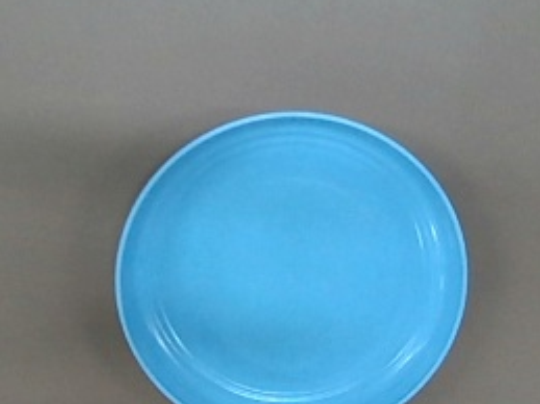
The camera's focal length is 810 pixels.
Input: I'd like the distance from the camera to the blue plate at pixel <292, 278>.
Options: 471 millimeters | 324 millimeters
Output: 471 millimeters
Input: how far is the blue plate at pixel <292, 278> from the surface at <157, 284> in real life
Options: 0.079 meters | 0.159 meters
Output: 0.079 meters
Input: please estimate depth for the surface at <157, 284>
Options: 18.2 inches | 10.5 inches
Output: 18.2 inches
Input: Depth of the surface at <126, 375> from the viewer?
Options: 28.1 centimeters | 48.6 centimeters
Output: 48.6 centimeters
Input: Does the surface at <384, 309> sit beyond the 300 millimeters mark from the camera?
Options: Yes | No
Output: Yes
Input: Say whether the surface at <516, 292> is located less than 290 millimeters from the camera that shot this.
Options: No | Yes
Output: No
